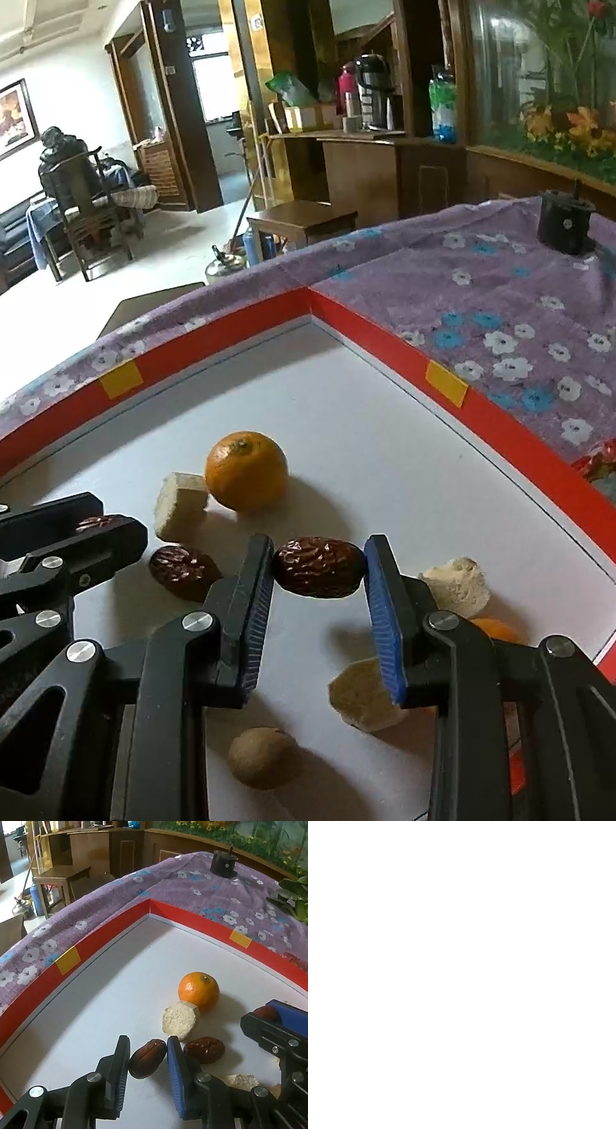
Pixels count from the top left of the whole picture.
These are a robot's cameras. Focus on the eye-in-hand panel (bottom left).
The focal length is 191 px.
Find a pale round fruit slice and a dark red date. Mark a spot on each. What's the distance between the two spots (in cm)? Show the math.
Pale round fruit slice: pixel (180, 1021), depth ≈ 12.8 cm
Dark red date: pixel (146, 1057), depth ≈ 11.2 cm
Offset in the image plane ≈ 3.1 cm
Depth offset = 12.8 - 11.2 = 1.6 cm
Total distance = √(offset in the image plane² + depth offset²) = √(3.1² + 1.6²) = 3.5 cm
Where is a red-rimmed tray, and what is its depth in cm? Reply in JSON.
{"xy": [100, 950], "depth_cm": 19.1}
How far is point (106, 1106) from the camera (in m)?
0.067
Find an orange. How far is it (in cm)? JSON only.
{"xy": [199, 991], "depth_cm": 13.7}
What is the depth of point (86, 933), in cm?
21.7
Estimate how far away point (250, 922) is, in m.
0.269
